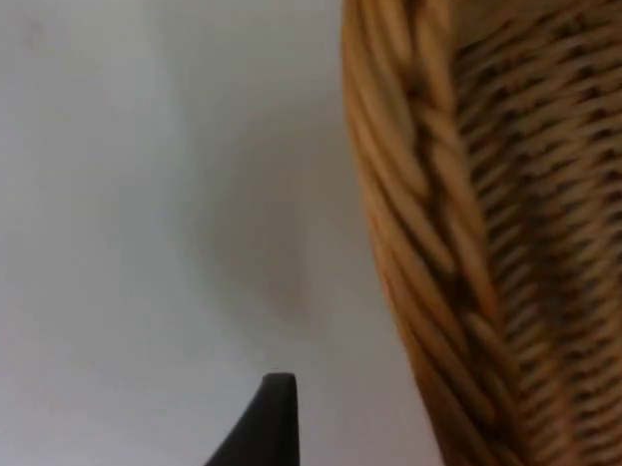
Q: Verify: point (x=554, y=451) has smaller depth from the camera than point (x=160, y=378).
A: nope
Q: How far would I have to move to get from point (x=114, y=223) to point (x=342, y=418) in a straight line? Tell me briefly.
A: The distance separating point (x=114, y=223) and point (x=342, y=418) is roughly 0.079 meters.
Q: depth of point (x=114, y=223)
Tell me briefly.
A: The scene depth at point (x=114, y=223) is 0.147 meters.
